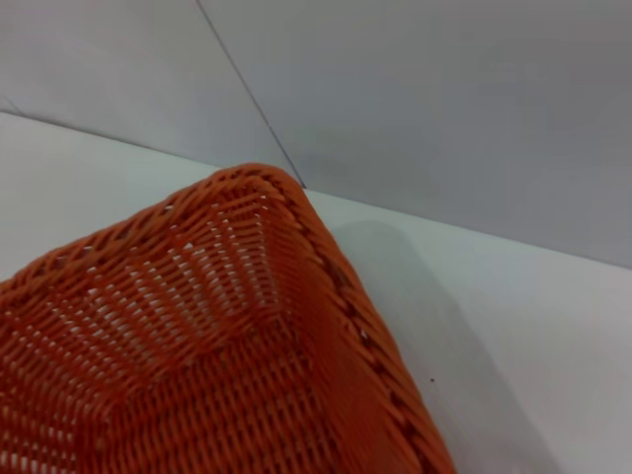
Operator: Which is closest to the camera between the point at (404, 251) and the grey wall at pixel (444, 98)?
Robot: The grey wall at pixel (444, 98).
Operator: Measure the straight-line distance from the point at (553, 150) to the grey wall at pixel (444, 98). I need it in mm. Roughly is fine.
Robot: 59 mm.
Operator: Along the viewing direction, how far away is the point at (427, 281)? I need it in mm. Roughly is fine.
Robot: 383 mm.
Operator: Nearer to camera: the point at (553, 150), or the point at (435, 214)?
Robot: The point at (553, 150).
